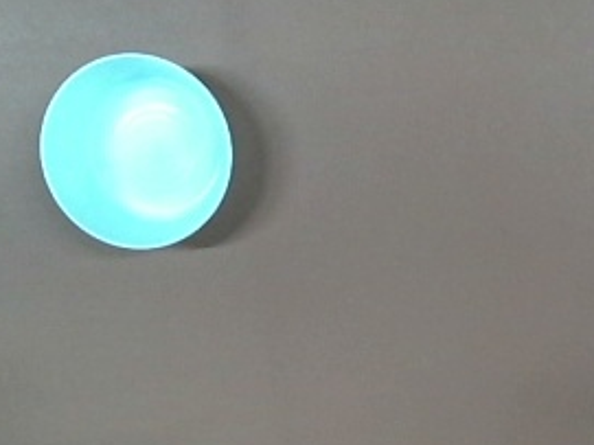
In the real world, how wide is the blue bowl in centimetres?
Approx. 11.8 centimeters
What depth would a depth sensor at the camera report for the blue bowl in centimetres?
Approx. 55.6 centimeters
